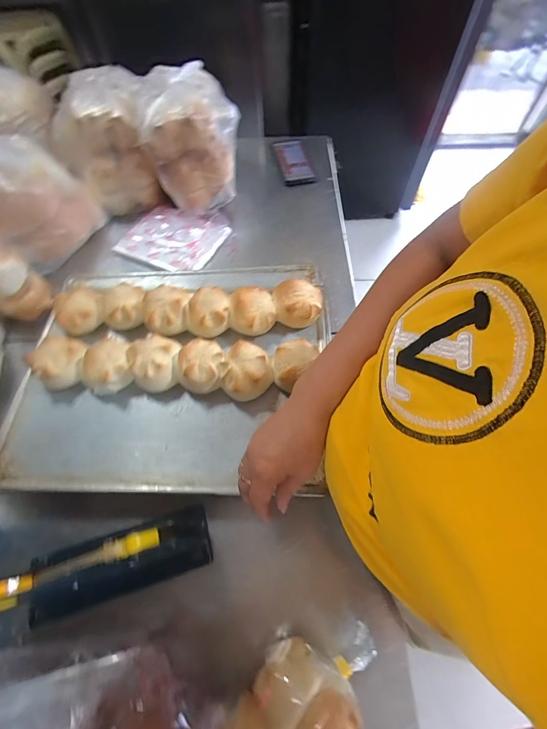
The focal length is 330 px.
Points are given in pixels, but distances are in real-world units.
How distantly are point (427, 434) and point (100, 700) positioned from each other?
43.0cm

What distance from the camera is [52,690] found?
355mm

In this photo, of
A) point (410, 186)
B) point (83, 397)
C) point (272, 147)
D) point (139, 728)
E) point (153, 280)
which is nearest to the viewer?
point (139, 728)

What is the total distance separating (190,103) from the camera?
569 mm

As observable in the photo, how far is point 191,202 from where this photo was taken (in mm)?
686

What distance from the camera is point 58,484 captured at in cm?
42.9

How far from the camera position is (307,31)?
1.191m

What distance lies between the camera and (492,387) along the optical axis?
0.555 feet

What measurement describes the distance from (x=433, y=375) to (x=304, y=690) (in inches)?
12.30

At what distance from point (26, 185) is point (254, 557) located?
68.5cm

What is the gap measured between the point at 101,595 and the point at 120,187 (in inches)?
27.78

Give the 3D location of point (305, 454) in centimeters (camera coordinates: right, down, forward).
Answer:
(3.1, 8.6, 31.5)

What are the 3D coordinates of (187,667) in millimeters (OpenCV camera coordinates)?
(-100, 354, 384)

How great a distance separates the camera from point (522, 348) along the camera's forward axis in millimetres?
161

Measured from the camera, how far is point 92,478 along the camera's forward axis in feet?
1.425

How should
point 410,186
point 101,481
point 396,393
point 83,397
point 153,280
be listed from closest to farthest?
point 396,393 → point 101,481 → point 83,397 → point 153,280 → point 410,186

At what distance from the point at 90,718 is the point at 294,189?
89.2cm

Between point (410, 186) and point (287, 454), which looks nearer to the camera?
point (287, 454)

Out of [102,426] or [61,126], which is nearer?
[102,426]

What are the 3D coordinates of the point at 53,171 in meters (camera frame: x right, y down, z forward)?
(-0.397, -0.350, 0.594)

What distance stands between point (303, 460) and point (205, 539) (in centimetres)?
20.4

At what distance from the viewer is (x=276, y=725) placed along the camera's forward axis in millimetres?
290

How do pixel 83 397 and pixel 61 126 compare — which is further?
pixel 61 126
